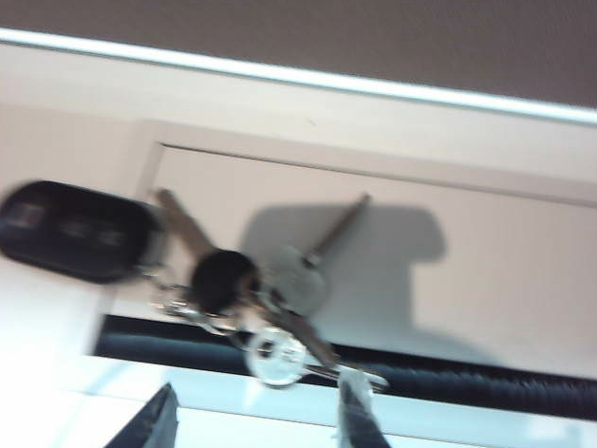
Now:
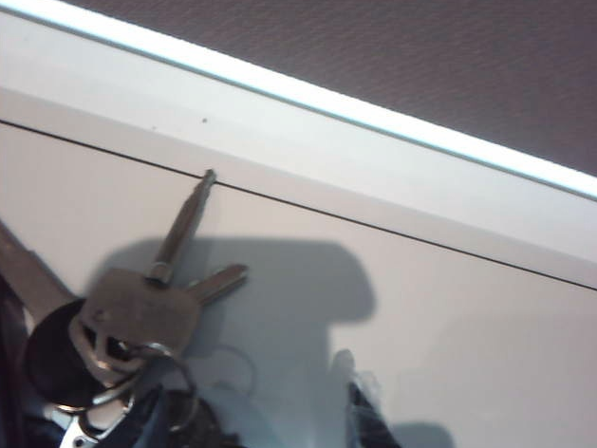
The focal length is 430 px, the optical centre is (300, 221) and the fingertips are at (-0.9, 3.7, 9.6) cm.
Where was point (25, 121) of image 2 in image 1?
[190, 144]
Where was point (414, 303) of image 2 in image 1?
[477, 244]
